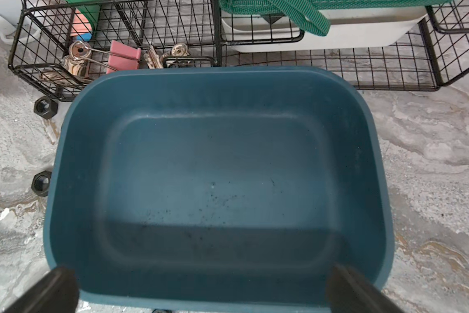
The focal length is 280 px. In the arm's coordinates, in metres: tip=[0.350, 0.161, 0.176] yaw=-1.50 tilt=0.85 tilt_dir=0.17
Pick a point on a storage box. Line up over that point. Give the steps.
Storage box: pixel (212, 74)
Spot straight below the gripper: (228, 257)
Gap right in the image ≈ -0.007 m
Gap up in the image ≈ 0.136 m
Image right, in the arm's axes = (cos(yaw), sin(yaw)) = (cos(-1.50), sin(-1.50)) = (0.071, -0.997)
Image up, in the arm's axes = (-sin(yaw), cos(yaw)) = (0.997, 0.071)
Move = gap right · image right + gap up · image up = -0.007 · (0.071, -0.997) + 0.136 · (0.997, 0.071) = (0.135, 0.017) m
Target = tip + move = (0.350, 0.161) + (0.135, 0.017) = (0.485, 0.178) m
Length of the move = √(0.135² + 0.017²) = 0.136 m
Already lined up (within 0.02 m)? 0.136 ≥ 0.02, so no
